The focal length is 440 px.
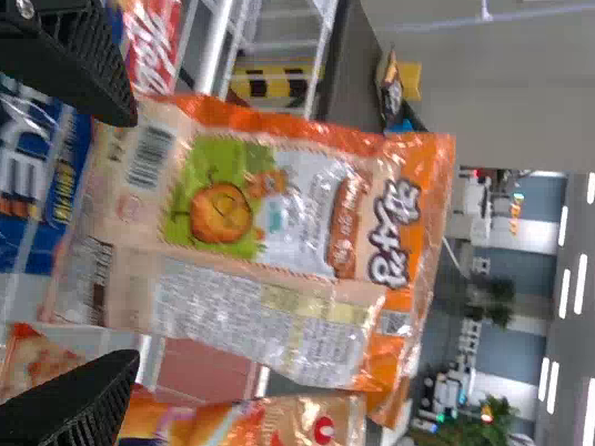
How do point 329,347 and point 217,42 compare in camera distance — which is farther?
point 217,42

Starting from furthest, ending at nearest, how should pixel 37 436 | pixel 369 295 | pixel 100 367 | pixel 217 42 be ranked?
pixel 217 42, pixel 369 295, pixel 100 367, pixel 37 436

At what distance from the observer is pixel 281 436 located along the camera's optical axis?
22.2 cm

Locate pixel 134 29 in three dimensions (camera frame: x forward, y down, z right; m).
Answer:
(0.315, -0.137, -0.115)

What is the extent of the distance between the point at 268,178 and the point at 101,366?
0.404ft

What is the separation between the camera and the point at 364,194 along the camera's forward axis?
22.9 cm

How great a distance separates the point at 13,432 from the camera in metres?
0.101

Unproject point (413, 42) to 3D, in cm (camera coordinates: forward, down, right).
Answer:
(149.5, -61.8, 39.7)

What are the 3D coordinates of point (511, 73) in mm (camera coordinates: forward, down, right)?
(1418, -491, 701)

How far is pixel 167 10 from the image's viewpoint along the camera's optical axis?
332mm

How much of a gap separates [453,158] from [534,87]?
1.401 metres

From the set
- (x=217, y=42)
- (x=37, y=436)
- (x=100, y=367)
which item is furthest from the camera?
(x=217, y=42)

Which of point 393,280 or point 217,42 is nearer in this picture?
point 393,280

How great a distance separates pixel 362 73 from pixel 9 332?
1113mm

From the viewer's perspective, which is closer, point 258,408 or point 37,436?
point 37,436

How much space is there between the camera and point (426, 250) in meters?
0.235

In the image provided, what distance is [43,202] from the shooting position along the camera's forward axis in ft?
0.986

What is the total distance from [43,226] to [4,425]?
0.751ft

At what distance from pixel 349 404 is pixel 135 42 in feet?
0.923

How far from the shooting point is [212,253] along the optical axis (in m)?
0.227

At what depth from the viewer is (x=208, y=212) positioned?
229mm

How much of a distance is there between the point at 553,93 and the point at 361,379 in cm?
150.8

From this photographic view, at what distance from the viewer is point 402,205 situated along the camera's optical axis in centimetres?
23.1
